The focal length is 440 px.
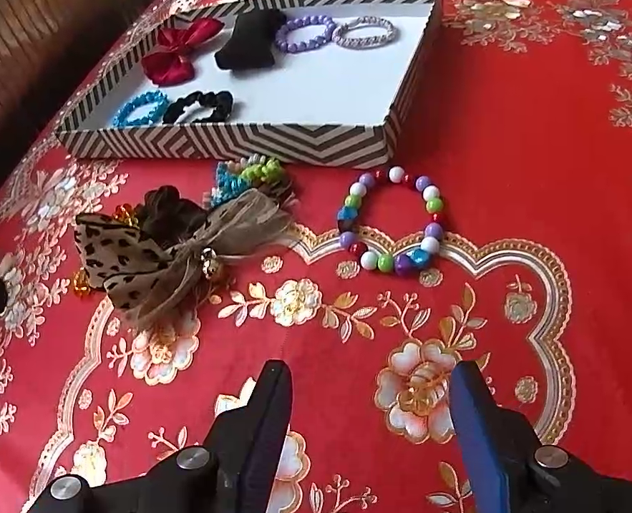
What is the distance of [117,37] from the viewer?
0.72m

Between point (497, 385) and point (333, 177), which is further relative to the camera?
point (333, 177)

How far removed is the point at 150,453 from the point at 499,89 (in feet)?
1.10

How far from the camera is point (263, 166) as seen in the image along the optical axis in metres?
0.28

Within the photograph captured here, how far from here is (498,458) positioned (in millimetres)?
73

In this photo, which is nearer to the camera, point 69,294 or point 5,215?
point 69,294

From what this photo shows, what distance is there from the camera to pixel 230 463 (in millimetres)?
77

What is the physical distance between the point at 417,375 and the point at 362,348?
0.100ft

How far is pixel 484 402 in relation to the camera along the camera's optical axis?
92 mm

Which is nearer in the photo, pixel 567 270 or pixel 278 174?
pixel 567 270

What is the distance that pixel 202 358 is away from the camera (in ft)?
0.76

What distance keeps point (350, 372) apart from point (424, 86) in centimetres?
22.8

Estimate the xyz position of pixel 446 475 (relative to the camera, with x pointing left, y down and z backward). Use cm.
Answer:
(-5.3, 9.3, -16.5)

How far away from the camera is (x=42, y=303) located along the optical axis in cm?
29.5

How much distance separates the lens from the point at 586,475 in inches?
2.49

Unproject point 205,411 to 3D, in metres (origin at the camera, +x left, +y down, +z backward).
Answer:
(0.058, 0.079, -0.213)

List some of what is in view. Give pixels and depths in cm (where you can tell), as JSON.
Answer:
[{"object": "bunched turquoise-and-green bead bracelet", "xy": [245, 175]}, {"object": "folded black cloth pouch", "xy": [249, 39], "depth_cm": 37.7}, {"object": "bright blue beaded bracelet", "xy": [142, 107]}, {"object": "red floral tablecloth", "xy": [610, 197], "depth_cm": 21.9}, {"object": "silver-grey twisted bracelet", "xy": [367, 32]}, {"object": "small gold bell", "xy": [209, 267], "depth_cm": 24.7}]

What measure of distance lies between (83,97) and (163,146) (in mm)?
164
